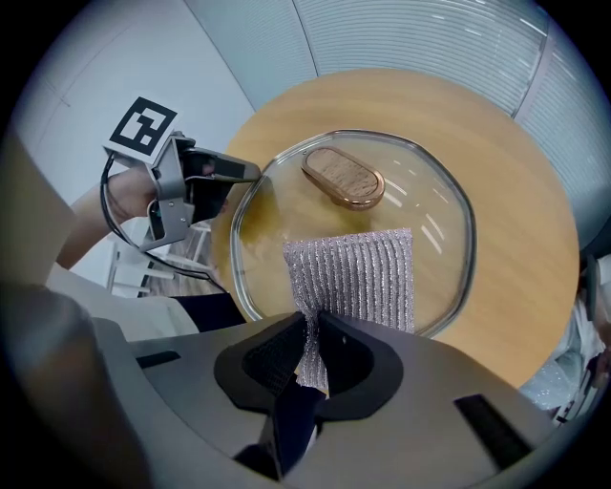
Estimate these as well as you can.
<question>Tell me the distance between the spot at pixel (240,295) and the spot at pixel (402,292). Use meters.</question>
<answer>~0.168 m</answer>
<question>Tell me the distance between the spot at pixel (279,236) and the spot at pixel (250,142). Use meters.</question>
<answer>~0.265 m</answer>
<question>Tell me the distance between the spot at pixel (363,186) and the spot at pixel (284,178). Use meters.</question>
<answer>~0.149 m</answer>
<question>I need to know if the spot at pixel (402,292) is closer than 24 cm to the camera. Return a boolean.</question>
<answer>True</answer>
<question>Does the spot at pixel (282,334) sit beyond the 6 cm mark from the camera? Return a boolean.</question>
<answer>True</answer>
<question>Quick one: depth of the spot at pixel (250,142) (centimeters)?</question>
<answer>~27.4 cm</answer>
